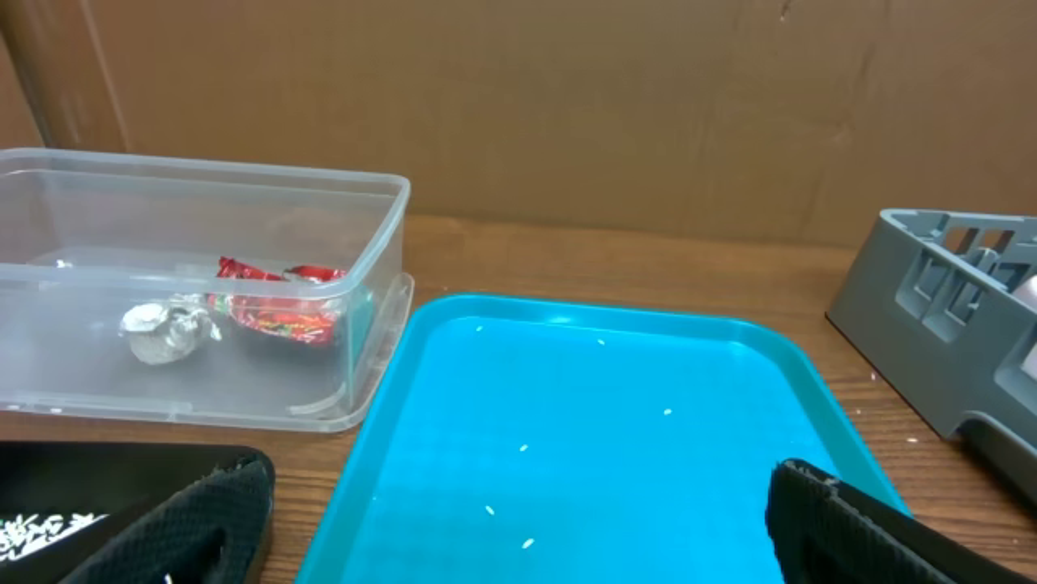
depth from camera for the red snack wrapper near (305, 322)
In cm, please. Close to 27.0 cm.
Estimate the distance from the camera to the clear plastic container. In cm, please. The clear plastic container sits about 25.5 cm away.
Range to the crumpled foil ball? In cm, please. Roughly 27.8 cm from the viewpoint.
